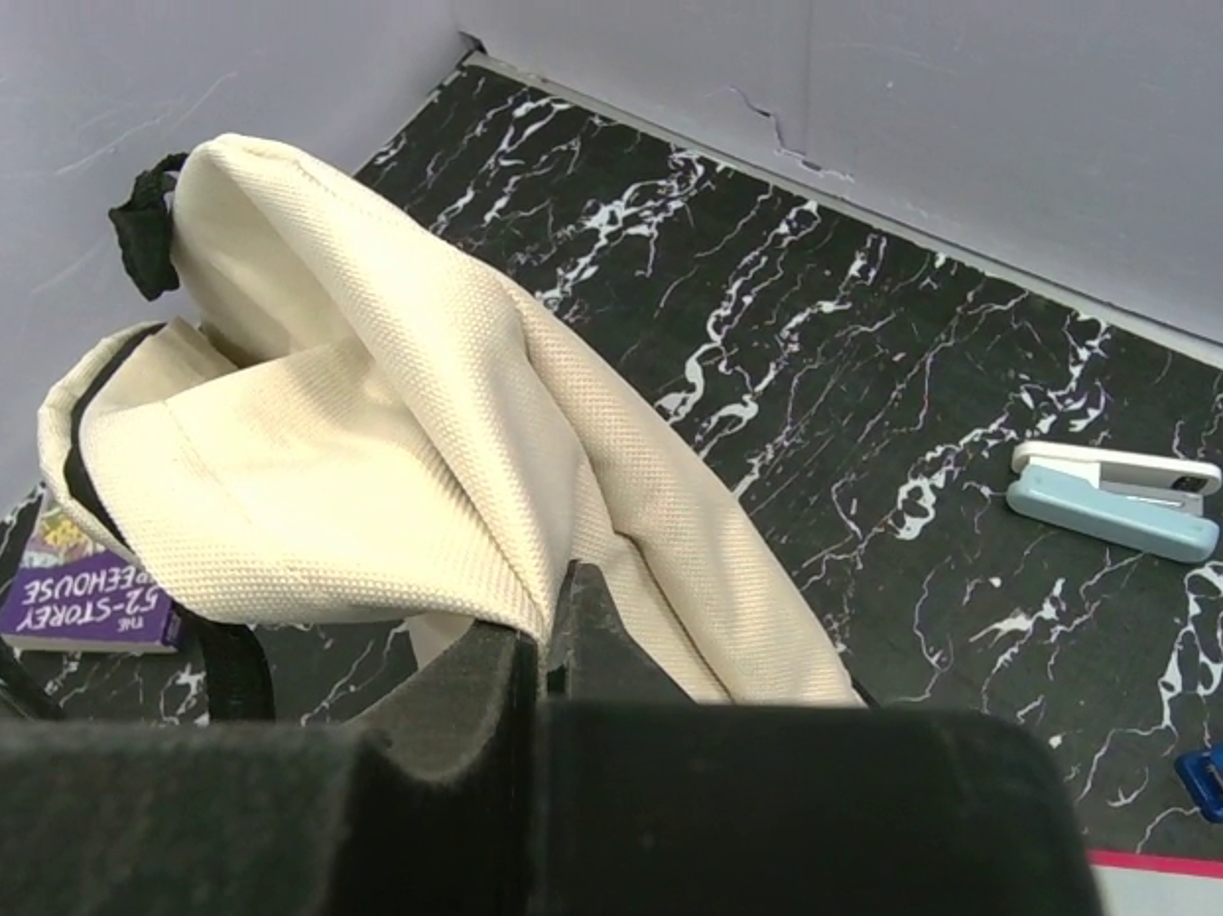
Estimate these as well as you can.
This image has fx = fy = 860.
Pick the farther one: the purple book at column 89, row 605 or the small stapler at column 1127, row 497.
The purple book is farther.

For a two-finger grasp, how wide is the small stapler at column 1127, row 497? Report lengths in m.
Just about 0.051 meters.

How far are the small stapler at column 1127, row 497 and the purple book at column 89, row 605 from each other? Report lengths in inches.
Roughly 26.1 inches.

